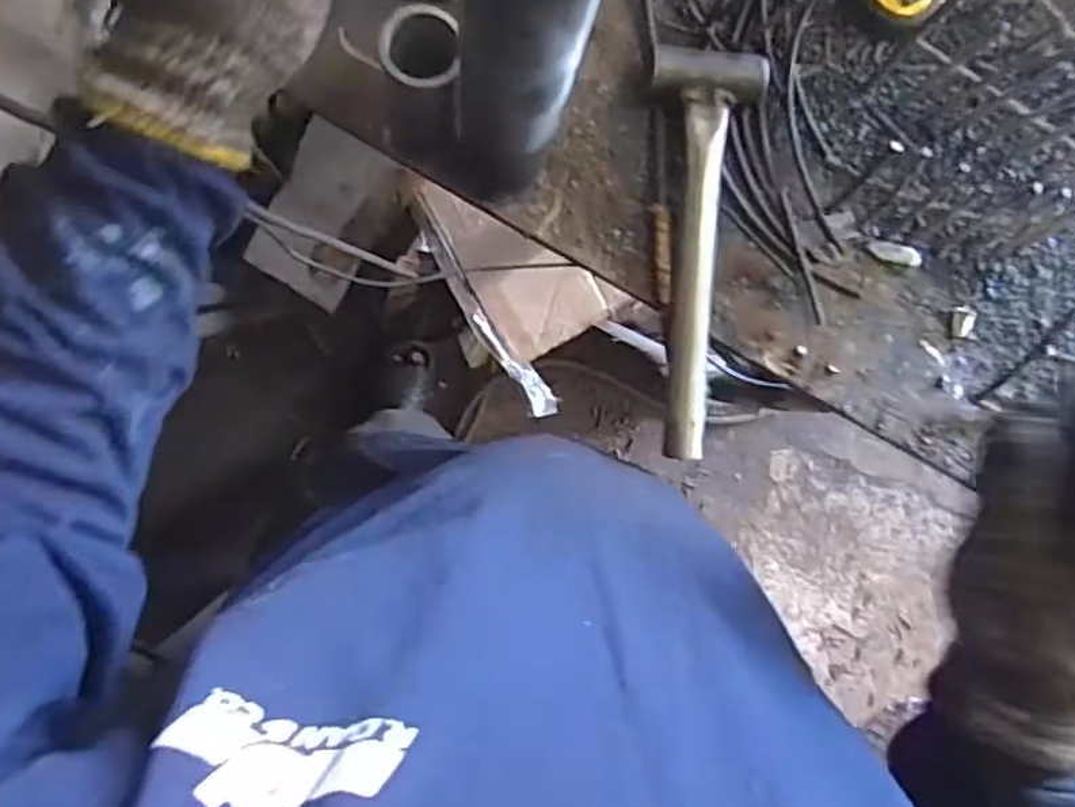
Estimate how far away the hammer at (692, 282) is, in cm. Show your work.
Opposite edges: (699, 50), (699, 460)
Real size parallel to the image plane ≈ 24.8 cm
Apparent size = 460 − 50 = 410 px
Focal length ≈ 760 px
Distance = focal length × real size / apparent size = 760 × 24.8 / 410 = 46.0 cm
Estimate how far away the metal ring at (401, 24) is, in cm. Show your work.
Opposite edges: (418, 2), (418, 90)
Real size parallel to the image plane ≈ 4.2 cm
Apparent size = 90 − 2 = 88 px
Distance = focal length × real size / apparent size = 760 × 4.2 / 88 = 36.3 cm
